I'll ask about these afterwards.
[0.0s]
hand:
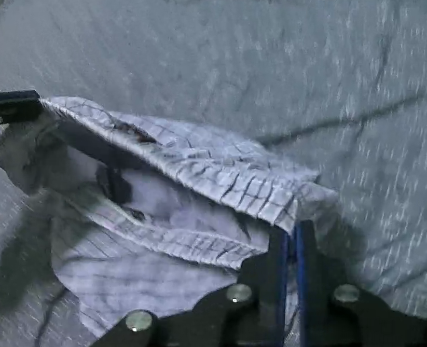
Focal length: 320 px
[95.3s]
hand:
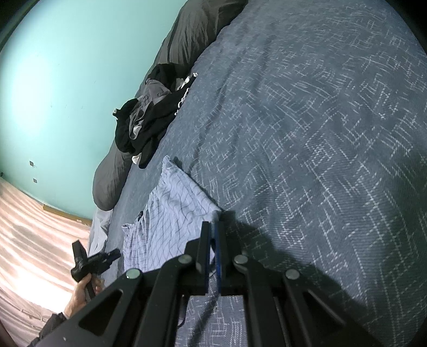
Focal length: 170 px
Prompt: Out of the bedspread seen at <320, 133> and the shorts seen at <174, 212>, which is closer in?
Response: The bedspread is closer to the camera.

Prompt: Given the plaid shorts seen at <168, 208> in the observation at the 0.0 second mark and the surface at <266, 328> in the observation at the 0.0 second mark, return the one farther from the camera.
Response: My answer is the plaid shorts seen at <168, 208> in the observation at the 0.0 second mark.

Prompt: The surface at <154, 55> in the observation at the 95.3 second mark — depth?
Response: Somewhere near 810mm.

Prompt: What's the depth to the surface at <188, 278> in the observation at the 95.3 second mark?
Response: Estimated at 67mm.

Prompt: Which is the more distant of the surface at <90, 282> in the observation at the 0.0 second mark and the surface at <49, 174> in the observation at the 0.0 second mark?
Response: It would be the surface at <49, 174> in the observation at the 0.0 second mark.

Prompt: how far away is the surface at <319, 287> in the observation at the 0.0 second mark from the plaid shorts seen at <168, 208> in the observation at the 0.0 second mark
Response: Best guess: 135mm.

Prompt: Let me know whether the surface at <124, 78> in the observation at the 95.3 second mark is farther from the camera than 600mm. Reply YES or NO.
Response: YES

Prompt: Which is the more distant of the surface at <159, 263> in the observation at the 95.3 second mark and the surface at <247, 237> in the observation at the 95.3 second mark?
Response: The surface at <159, 263> in the observation at the 95.3 second mark is further.

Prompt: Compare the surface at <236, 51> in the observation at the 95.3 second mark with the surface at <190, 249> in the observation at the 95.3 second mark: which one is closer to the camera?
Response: The surface at <190, 249> in the observation at the 95.3 second mark is closer.

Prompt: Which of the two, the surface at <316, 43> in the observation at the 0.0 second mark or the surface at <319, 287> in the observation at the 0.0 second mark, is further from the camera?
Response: Probably the surface at <316, 43> in the observation at the 0.0 second mark.

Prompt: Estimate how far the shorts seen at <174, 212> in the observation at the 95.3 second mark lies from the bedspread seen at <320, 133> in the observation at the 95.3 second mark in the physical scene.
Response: Around 184mm.

